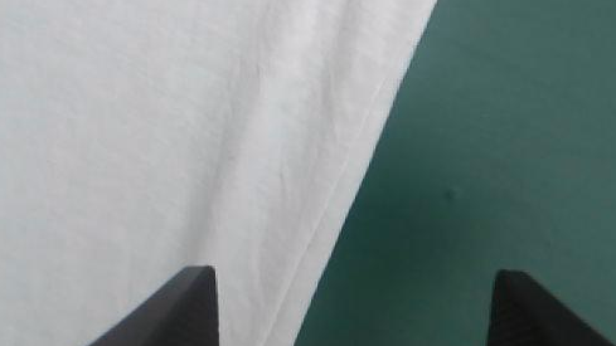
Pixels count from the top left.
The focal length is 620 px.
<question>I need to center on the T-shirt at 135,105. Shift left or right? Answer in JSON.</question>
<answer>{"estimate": "left"}</answer>
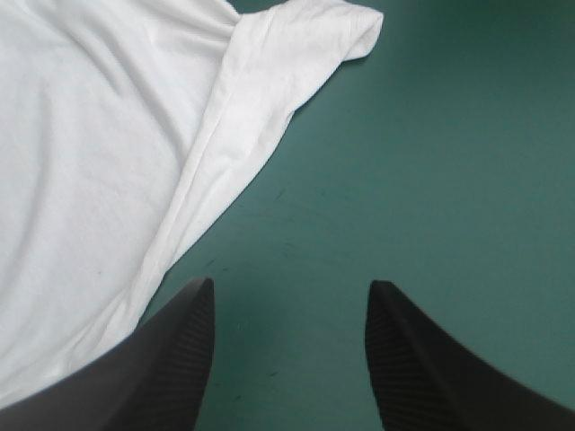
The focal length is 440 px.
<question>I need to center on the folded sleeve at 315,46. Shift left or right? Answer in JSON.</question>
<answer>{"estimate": "right"}</answer>
